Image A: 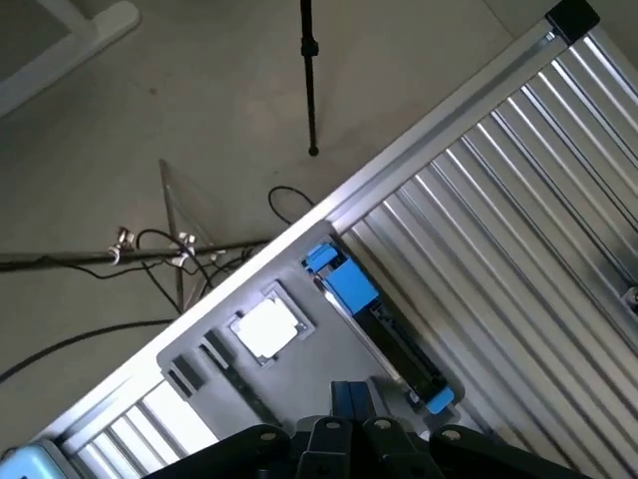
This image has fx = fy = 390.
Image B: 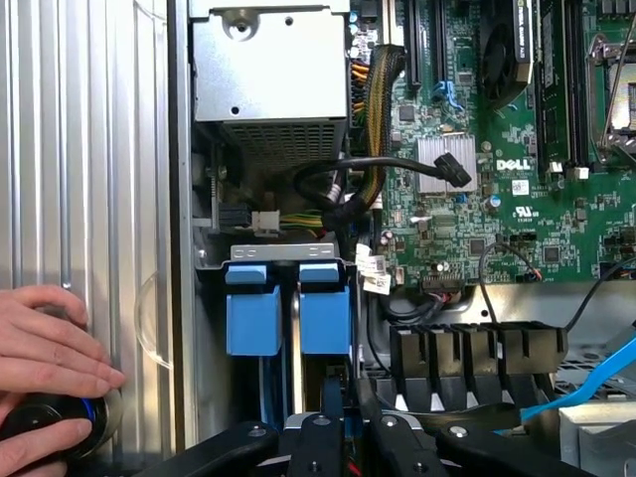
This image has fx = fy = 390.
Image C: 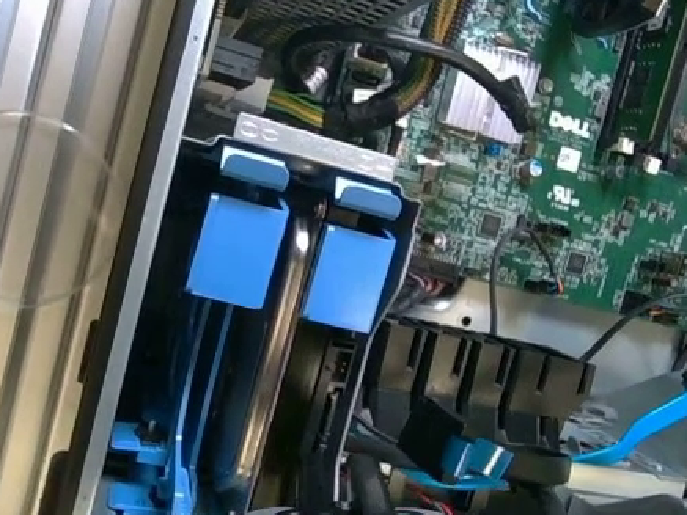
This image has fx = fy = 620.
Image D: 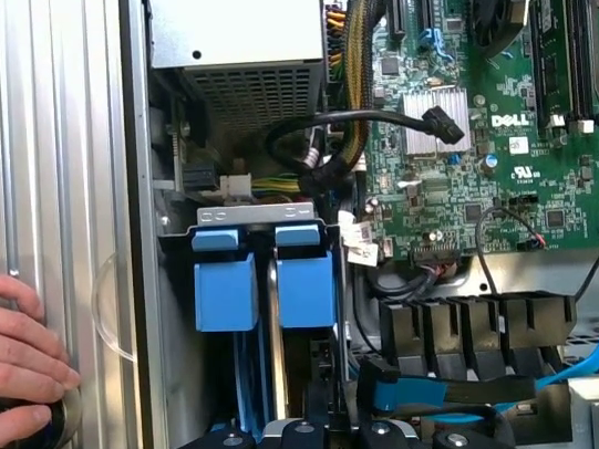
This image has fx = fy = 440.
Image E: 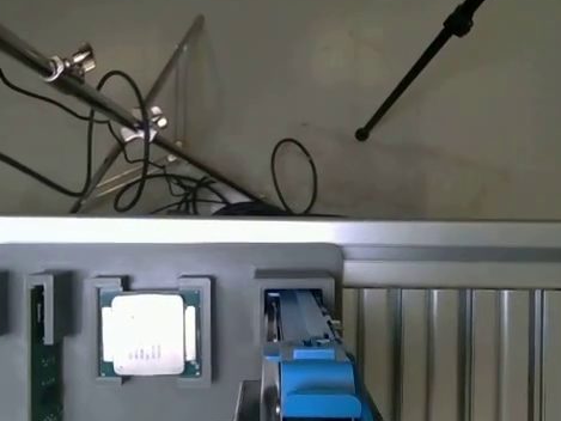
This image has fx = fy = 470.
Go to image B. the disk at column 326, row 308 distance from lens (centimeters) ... 16.8
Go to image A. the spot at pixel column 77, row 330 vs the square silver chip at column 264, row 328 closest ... square silver chip at column 264, row 328
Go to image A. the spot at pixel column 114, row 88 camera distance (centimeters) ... 121.2
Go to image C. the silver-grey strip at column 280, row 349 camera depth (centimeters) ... 17.1
